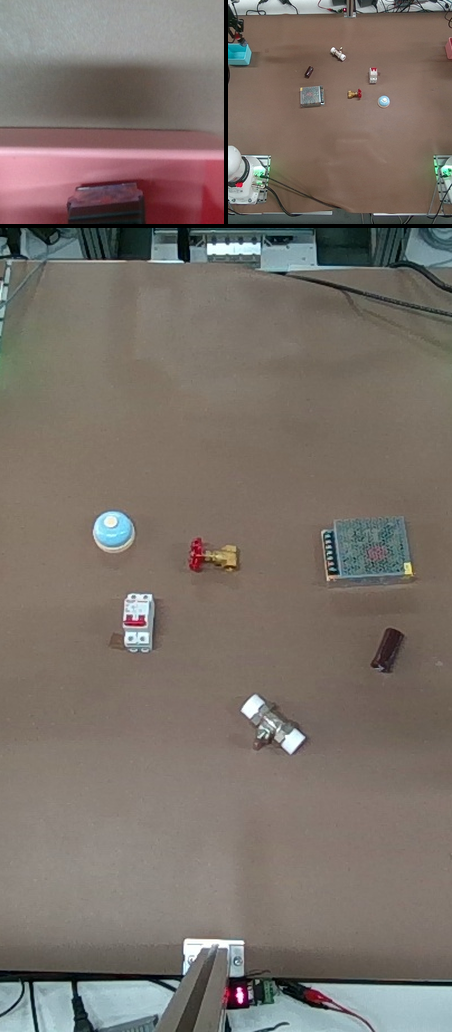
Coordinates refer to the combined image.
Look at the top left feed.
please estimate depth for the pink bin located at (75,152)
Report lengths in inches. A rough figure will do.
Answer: 5 inches
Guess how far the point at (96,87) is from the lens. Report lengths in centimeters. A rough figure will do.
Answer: 18 centimeters
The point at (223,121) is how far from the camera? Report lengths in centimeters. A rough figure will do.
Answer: 19 centimeters
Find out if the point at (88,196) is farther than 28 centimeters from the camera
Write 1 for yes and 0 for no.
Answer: 0
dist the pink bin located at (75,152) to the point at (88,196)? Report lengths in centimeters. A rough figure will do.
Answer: 6 centimeters
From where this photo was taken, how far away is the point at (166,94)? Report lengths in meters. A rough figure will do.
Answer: 0.18 meters
